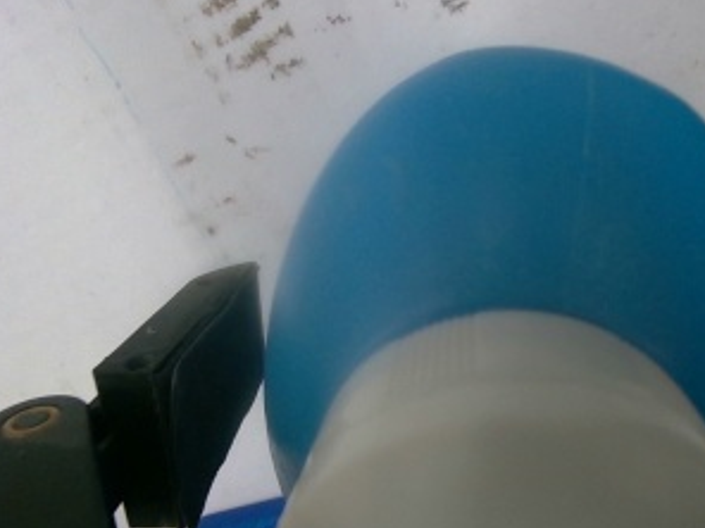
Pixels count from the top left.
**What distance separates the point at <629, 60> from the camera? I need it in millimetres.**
The camera sees the point at <629, 60> at a depth of 178 mm.

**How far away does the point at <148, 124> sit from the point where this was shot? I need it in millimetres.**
Measured from the camera, the point at <148, 124> is 223 mm away.

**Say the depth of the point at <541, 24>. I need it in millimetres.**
Measured from the camera, the point at <541, 24> is 180 mm away.

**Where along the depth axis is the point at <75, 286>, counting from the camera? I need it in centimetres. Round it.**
The point at <75, 286> lies at roughly 26 cm from the camera.

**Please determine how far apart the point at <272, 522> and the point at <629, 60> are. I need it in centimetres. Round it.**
Measured in 3D, the distance from the point at <272, 522> to the point at <629, 60> is 26 cm.

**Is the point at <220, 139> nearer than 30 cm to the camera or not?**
Yes

